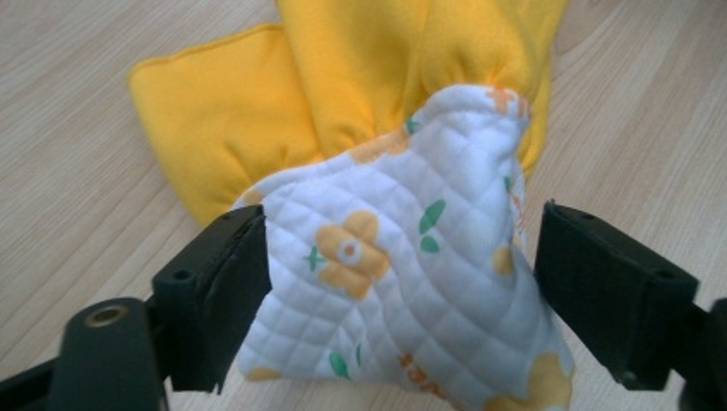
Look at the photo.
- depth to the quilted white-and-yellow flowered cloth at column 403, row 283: 10.7 cm
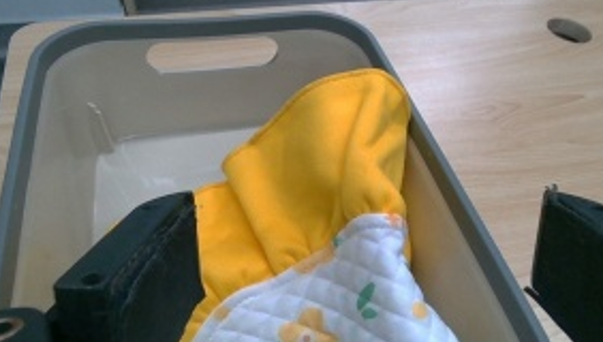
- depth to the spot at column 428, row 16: 49.4 cm
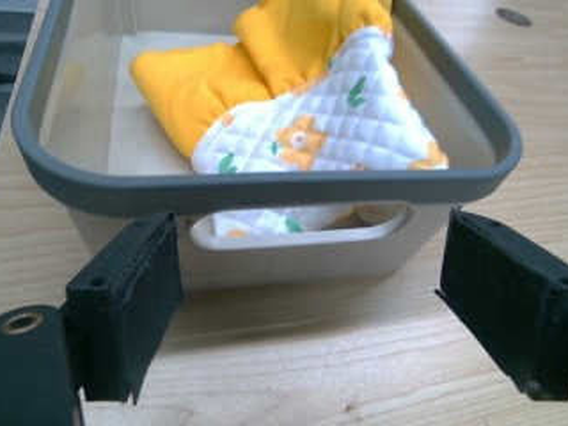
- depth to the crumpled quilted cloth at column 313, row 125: 20.4 cm
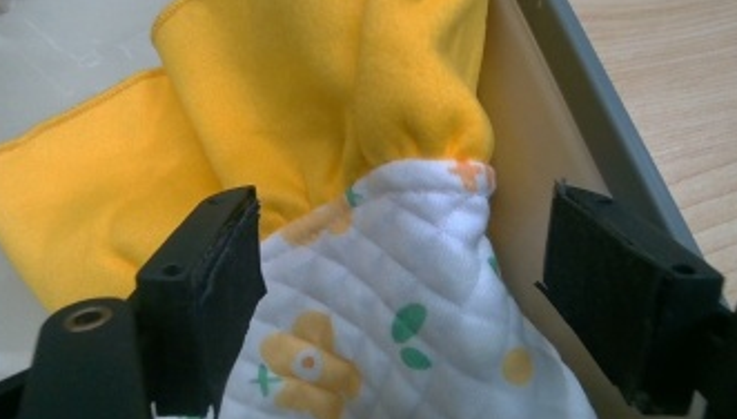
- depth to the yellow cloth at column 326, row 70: 10.6 cm
